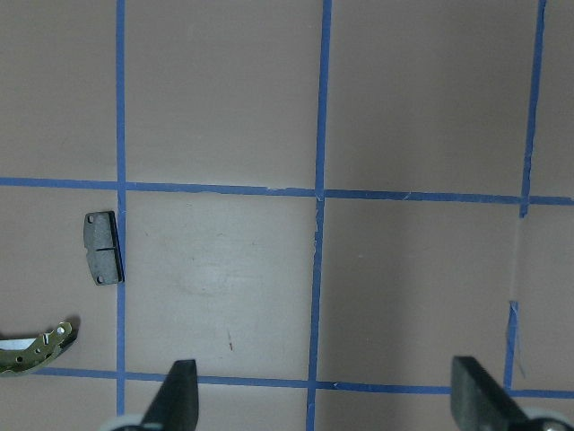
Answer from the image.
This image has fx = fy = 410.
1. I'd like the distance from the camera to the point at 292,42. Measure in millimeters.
The depth is 480 millimeters.
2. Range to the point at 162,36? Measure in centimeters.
About 48.3 centimeters from the camera.
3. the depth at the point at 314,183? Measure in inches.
Approximately 19.5 inches.
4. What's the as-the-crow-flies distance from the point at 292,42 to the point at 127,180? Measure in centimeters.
I get 25.4 centimeters.
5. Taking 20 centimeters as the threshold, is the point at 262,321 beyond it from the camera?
yes
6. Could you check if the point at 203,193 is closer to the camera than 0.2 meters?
no
